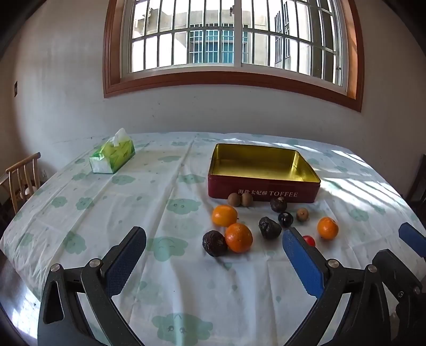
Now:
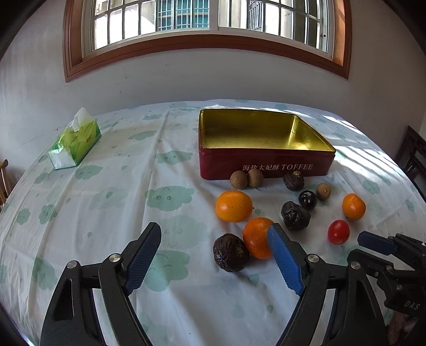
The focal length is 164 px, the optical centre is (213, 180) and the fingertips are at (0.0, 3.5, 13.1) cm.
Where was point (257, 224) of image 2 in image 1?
[233, 226]
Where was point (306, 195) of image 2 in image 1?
[283, 215]
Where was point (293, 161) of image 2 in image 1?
[283, 189]
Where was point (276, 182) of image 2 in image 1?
[264, 204]
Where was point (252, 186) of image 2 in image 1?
[243, 205]
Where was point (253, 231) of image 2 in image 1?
[229, 230]
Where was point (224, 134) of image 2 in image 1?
[234, 165]
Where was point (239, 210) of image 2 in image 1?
[226, 218]
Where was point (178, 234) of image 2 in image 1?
[184, 229]
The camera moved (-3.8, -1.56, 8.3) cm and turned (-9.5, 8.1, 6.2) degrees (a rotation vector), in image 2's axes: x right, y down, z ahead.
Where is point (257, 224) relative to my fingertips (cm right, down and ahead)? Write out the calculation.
Match in image 1: (233, 226)
Lens distortion: small
With the camera's turn undone = (233, 226) rotated by (9.5, -8.1, -6.2) degrees = (213, 196)
Parallax in x = 213 - 257 = -44 px
Pixels from centre = 213 - 213 = 0 px
Depth = (focal length * move right - pixels from centre * move ahead) / parallax = (164 * (-3.8) - 0 * 8.3) / (-44) = (-623.2 - 0) / (-44) = -623.2 / (-44) = 14.2 cm
Right of the camera: about 3.9 cm
Down from the camera: about 4.0 cm
Offset = (right, down, depth) - fingertips = (3.9, 4.0, 14.2) - (0.0, 3.5, 13.1) = (3.9, 0.5, 1.1) cm
If I closed now, would that point be between the fingertips? maybe
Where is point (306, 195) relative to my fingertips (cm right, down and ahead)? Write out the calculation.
Match in image 1: (283, 215)
Lens distortion: too large to triangulate
Estimated depth: about 19.0 cm
Right of the camera: about 12.2 cm
Down from the camera: about 2.0 cm
Offset = (right, down, depth) - fingertips = (12.2, 2.0, 19.0) - (0.0, 3.5, 13.1) = (12.2, -1.5, 5.9) cm
If I closed now, would that point be between the fingertips? no
